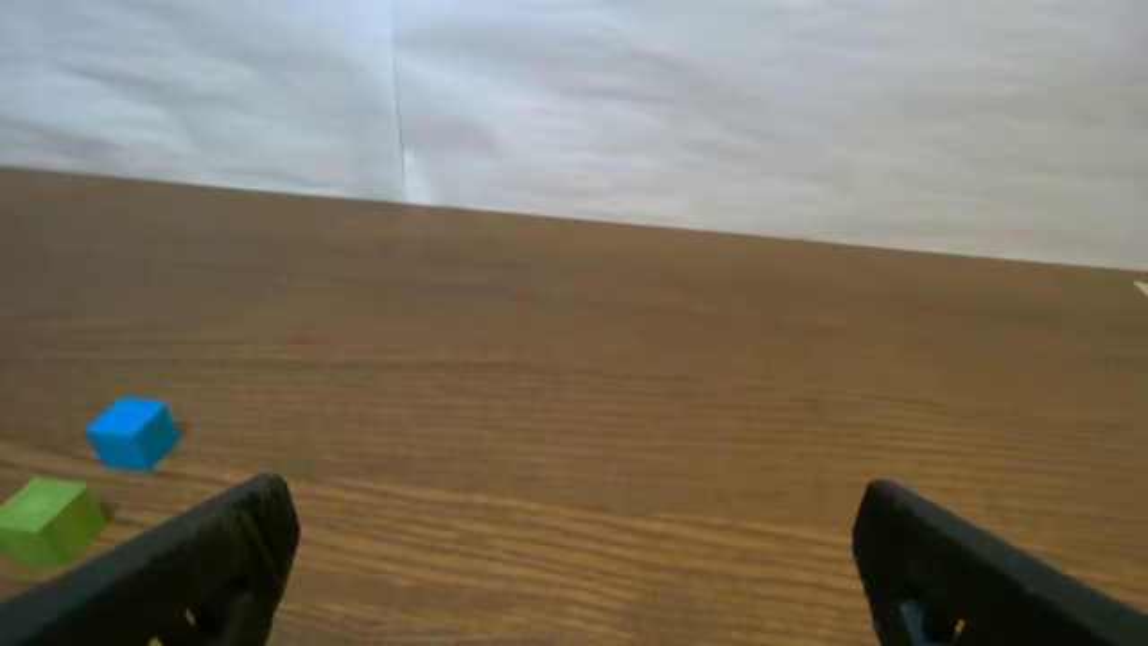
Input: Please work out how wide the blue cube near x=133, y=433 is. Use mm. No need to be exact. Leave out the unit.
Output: 40
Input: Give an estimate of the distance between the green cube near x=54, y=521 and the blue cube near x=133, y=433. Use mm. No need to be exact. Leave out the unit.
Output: 54
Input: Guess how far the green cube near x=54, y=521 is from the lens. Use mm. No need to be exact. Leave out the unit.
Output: 255
